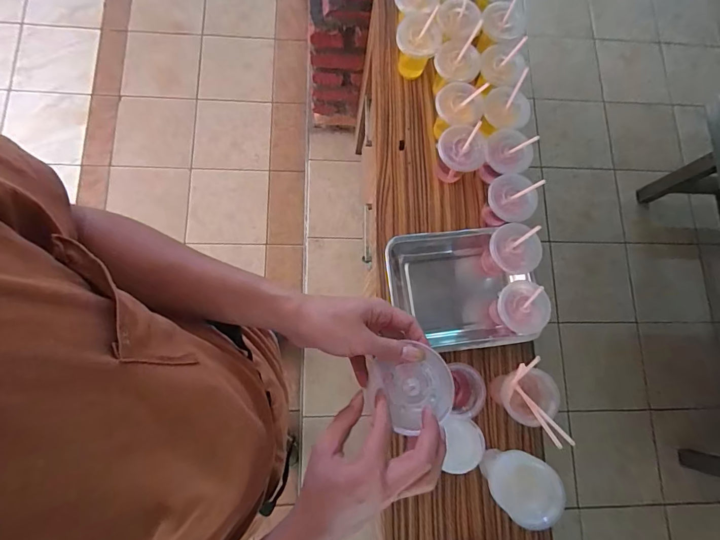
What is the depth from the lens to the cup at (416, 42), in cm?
80.1
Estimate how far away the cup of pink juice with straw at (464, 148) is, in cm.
75.7
